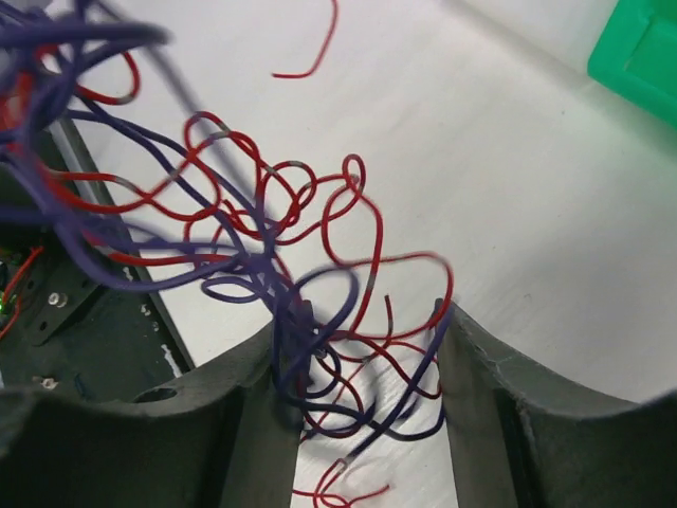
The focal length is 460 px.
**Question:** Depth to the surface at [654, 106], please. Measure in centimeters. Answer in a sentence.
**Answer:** The range from the camera to the surface at [654, 106] is 16.3 cm.

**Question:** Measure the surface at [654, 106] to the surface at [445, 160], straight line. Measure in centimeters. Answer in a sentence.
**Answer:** The actual distance between the surface at [654, 106] and the surface at [445, 160] is close to 9.3 cm.

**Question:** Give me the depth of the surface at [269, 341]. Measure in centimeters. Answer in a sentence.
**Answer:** The camera is separated from the surface at [269, 341] by 10.7 cm.

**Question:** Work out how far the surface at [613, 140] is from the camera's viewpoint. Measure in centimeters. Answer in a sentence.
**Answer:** Relative to the camera, the surface at [613, 140] sits at a depth of 19.4 cm.

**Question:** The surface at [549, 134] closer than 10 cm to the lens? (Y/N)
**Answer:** N

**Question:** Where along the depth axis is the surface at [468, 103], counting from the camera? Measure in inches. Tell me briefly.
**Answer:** The surface at [468, 103] sits 9.2 in from the camera.

